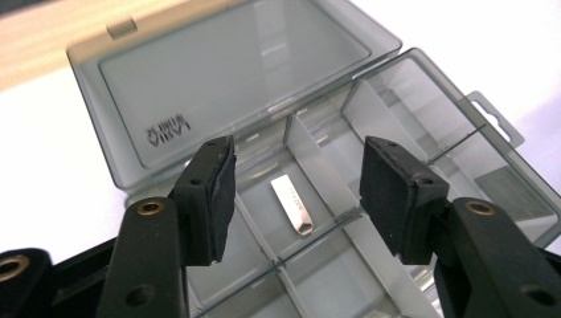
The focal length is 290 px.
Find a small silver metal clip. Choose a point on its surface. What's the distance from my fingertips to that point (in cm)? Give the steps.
Where the fingertips would meet: pixel (306, 164), depth ≈ 11.2 cm
Small silver metal clip: pixel (291, 204), depth ≈ 17.9 cm
Forward = object depth - fingertip depth = 17.9 - 11.2 = 6.7 cm
Right of the fingertips ≈ -0.3 cm
Down from the fingertips ≈ 2.6 cm
Distance = √(forward² + right² + down²) = √(6.7² + (-0.3)² + 2.6²) = 7.2 cm
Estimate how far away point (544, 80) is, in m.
0.235
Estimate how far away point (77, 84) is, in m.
0.197
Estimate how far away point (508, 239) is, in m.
0.060
